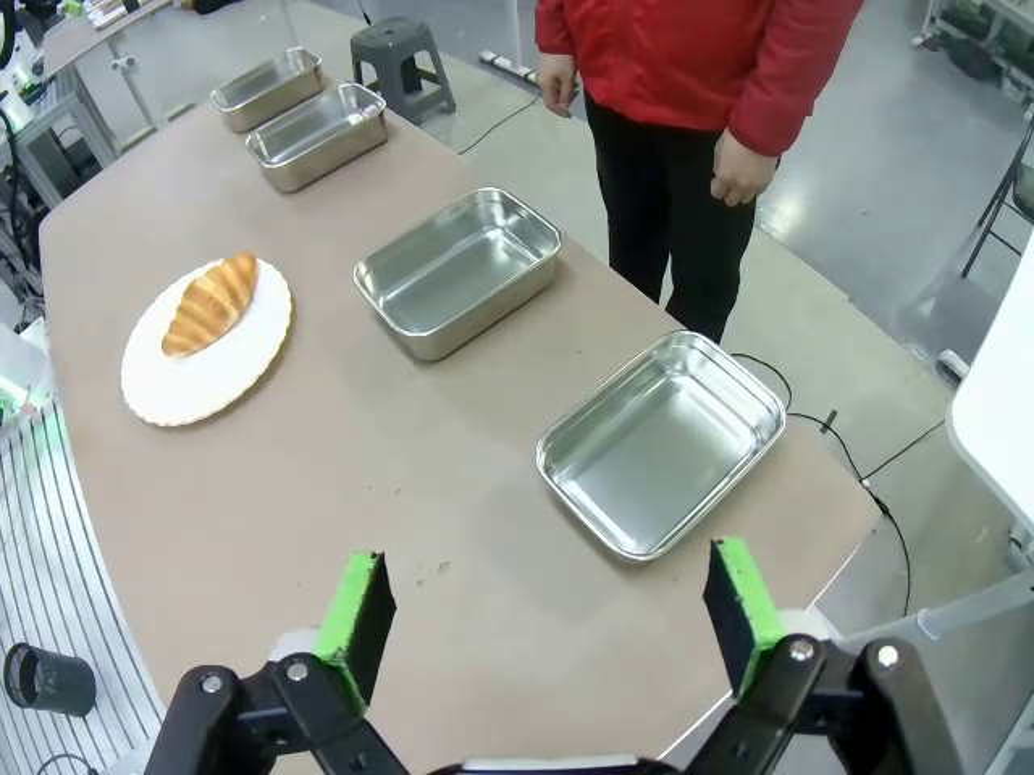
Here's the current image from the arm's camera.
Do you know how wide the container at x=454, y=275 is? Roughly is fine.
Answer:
19 centimetres
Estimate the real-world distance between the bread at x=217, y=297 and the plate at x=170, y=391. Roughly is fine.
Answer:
11 centimetres
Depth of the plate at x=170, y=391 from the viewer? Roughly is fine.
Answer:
55 centimetres
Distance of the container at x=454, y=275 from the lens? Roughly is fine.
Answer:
59 centimetres
